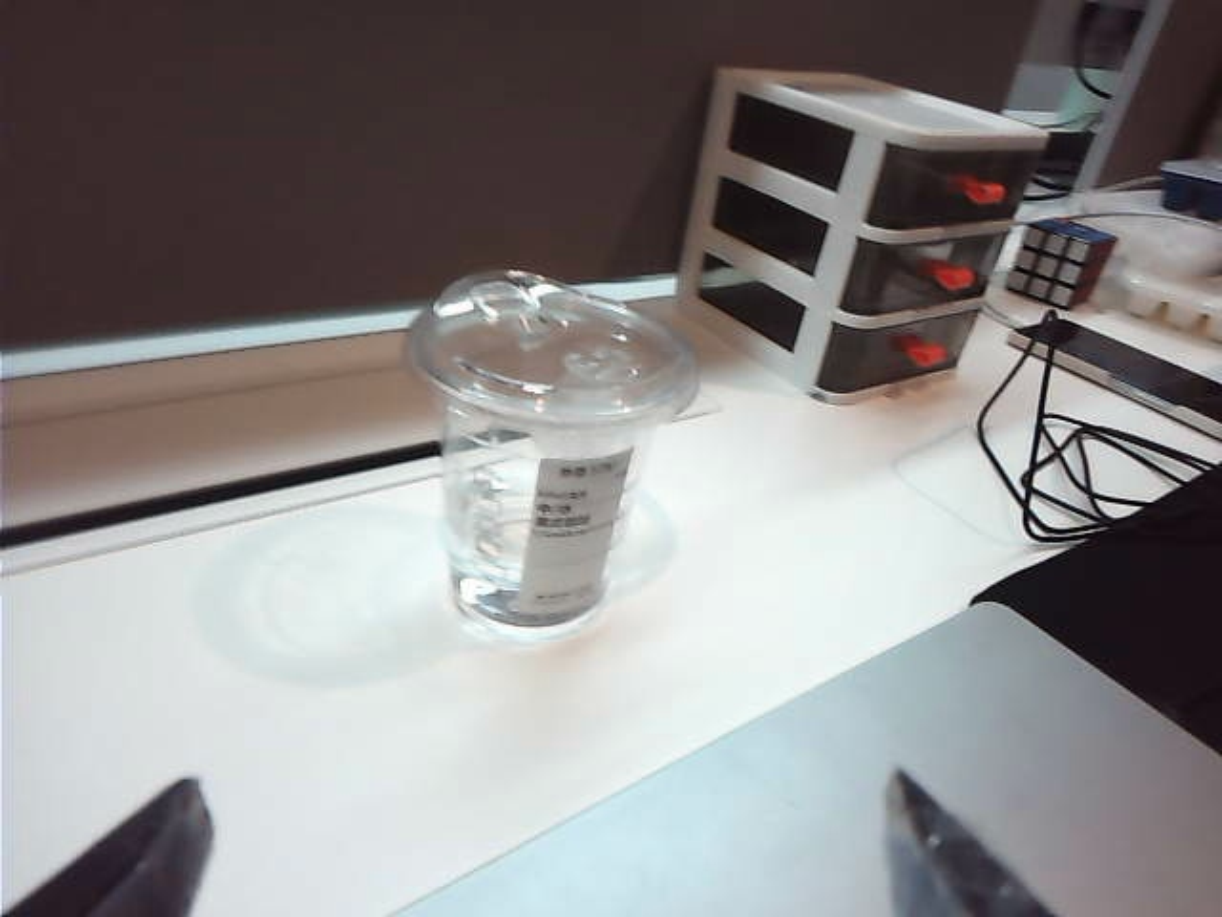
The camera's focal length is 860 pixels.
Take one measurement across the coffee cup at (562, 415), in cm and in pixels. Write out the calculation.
Actual size ≈ 12.5 cm
Edge pixels: (539, 276), (596, 612)
Size in pixels = √((596 - 539)² + (612 - 276)²) = 341 px
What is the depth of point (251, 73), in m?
0.40
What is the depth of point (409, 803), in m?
0.25
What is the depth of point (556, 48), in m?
0.48
